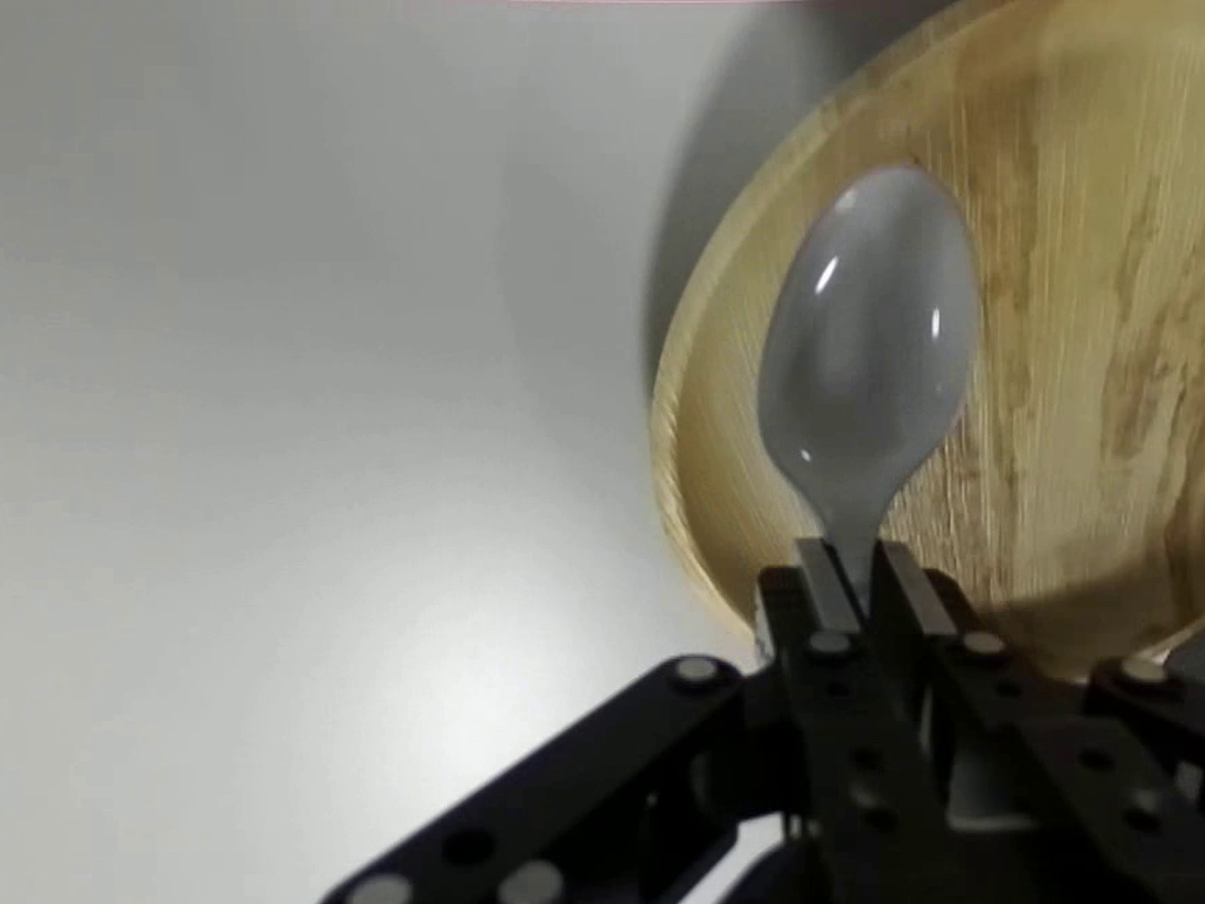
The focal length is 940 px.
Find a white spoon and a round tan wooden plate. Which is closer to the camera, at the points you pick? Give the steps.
White spoon: at (869, 327), depth ≈ 16.5 cm
Round tan wooden plate: at (1175, 272), depth ≈ 29.0 cm
Comparison: 16.5 < 29.0
Answer: white spoon
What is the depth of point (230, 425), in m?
0.26
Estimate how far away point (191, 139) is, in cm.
21.9
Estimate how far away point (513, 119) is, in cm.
22.9
